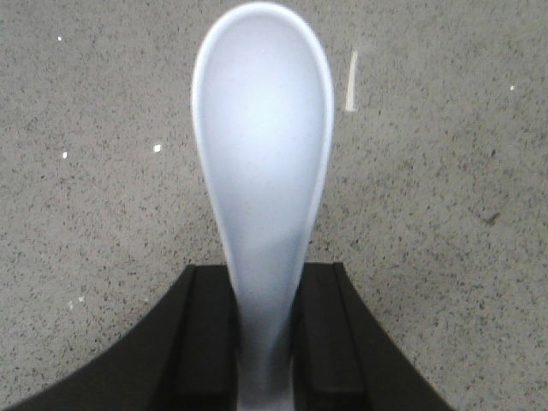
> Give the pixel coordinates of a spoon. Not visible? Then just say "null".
261,128
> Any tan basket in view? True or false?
False.
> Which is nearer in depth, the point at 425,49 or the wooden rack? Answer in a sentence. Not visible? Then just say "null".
null
